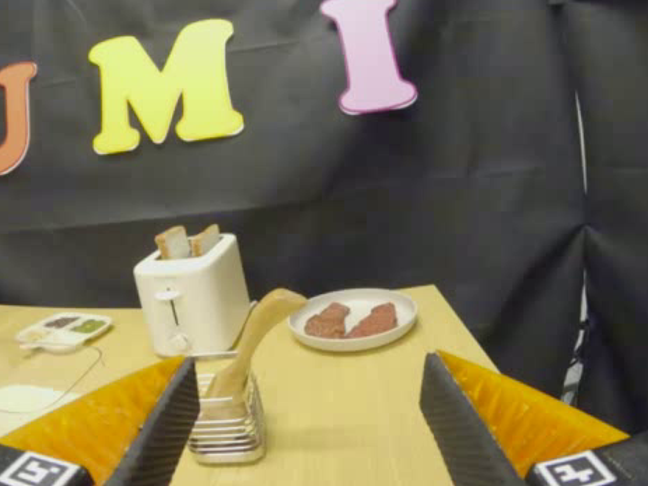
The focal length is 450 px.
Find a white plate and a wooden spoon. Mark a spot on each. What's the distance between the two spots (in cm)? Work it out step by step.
White plate: pixel (358, 299), depth ≈ 76.8 cm
Wooden spoon: pixel (283, 301), depth ≈ 35.6 cm
Gap in the image plane ≈ 16.3 cm
Depth gap = 76.8 − 35.6 = 41.2 cm
Straight-line distance = √(gap in the image plane² + depth gap²) = √(16.3² + 41.2²) = 44.3 cm
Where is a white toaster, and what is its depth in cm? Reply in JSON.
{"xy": [191, 287], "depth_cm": 60.2}
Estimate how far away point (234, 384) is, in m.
0.362
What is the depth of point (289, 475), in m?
0.333
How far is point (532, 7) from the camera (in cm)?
87.6
